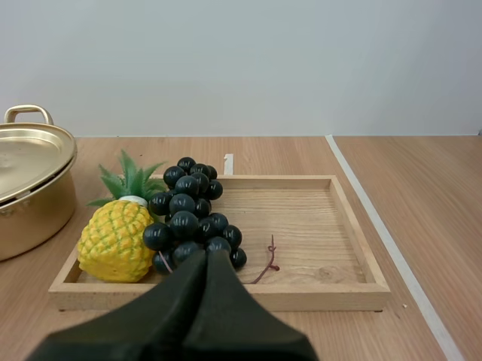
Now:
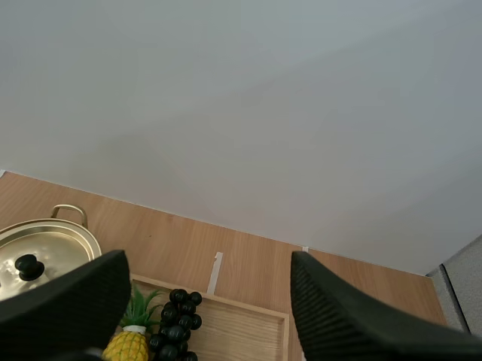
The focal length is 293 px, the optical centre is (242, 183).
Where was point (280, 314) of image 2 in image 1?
[323, 176]
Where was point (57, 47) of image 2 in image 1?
out of view
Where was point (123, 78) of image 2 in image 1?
out of view
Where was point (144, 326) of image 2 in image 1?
[144, 199]
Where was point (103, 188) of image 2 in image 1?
[76, 123]
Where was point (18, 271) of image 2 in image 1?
out of view
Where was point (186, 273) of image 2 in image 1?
hidden
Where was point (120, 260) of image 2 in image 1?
on the gripper
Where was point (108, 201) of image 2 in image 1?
[86, 139]
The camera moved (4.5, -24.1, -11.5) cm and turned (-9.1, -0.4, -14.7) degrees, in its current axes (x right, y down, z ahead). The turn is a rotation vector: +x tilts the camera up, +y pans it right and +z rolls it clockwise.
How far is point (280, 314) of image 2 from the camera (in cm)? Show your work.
In image 1: (323, 176)
Lens distortion: small
With the camera's turn undone = (323, 176) rotated by (9.1, 0.4, 14.7) degrees = (331, 151)
Shift in y = 151 - 314 = -163 px
Pixels from centre = 151 - 183 = -32 px
Depth = (focal length * move down - pixels from centre * move ahead) / shift = (293 * (-24.1) - (-32) * (-11.5)) / (-163) = (-7061.3 - 368) / (-163) = -7429.3 / (-163) = 45.6 cm
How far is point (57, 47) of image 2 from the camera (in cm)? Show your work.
In image 1: out of view, so can't triangulate
Depth by eye ≈ 37.1 cm
